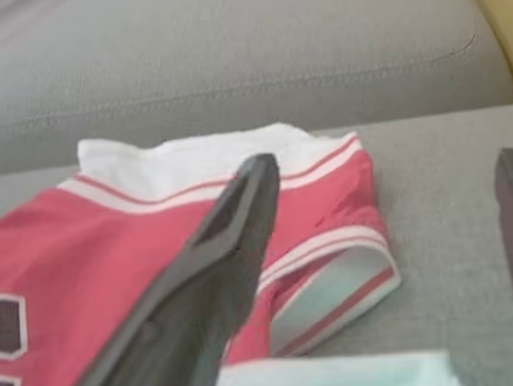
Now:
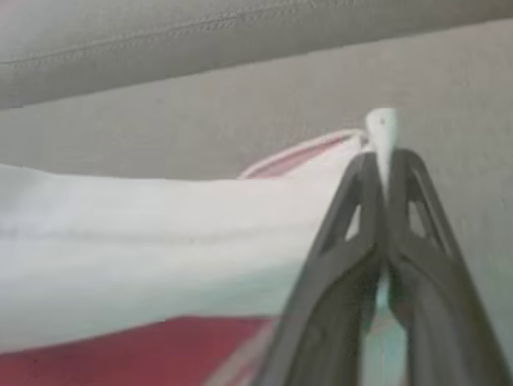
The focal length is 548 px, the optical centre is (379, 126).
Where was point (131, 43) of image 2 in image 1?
[97, 115]
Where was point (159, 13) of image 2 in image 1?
[127, 87]
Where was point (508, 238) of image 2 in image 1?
[471, 335]
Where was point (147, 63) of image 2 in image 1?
[111, 136]
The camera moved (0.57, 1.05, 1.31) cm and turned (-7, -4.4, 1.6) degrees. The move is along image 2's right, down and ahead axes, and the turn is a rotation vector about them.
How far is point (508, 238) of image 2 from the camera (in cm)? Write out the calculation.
Same point in image 1: (471, 335)
Lens distortion: small
With the camera's turn undone = (471, 335) rotated by (7, 4.4, -1.6) degrees = (515, 261)
Disparity in y = 261 - 238 = 23 px
Pixels from centre = 261 - 126 = 135 px
Depth = (focal length × move down - pixels from centre × move ahead) / disparity = (548 × 1.05 - 135 × 1.31) / 23 = (575.4 - 176.85) / 23 = 398.55 / 23 = 17.3 cm
